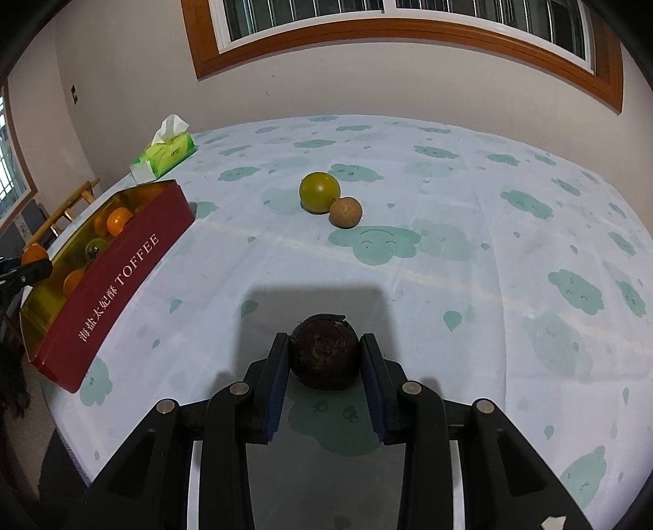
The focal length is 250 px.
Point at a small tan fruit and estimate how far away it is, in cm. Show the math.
Location: (345, 212)
Endpoints: (329, 213), (362, 213)
Apparent size = 362 − 329 = 33 px
Physical size ≈ 2.6 cm
Distance = focal length × physical size ÷ apparent size = 250 × 2.6 ÷ 33 = 19.7 cm
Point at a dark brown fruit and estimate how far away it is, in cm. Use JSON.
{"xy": [325, 352], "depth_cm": 10.6}
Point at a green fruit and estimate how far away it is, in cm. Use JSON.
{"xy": [319, 191], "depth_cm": 19.8}
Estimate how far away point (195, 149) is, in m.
0.468
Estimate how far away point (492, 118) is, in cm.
47.8
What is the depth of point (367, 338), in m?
0.109
